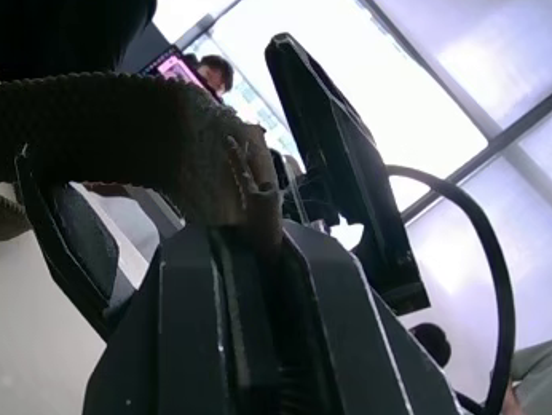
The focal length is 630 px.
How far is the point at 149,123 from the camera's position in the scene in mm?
110

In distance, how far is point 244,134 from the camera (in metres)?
0.089

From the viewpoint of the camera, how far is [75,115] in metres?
0.115

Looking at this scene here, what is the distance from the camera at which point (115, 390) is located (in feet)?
0.202

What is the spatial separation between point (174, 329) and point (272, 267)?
0.060ft

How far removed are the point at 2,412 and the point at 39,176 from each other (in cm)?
15.4

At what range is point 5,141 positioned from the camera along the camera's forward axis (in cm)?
11.9

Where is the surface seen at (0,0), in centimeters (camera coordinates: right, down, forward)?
(-39.4, -29.7, 87.2)

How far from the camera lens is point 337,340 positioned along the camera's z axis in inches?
2.54

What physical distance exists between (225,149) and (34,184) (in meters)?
0.048

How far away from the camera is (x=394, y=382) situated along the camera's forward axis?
63 millimetres

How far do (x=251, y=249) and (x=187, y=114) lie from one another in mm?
36

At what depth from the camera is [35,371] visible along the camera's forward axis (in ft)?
0.902

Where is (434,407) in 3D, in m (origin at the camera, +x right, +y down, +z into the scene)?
(0.015, 0.020, 0.063)

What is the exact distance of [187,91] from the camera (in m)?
0.109

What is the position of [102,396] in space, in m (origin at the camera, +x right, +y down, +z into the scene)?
(-0.018, 0.019, 0.061)
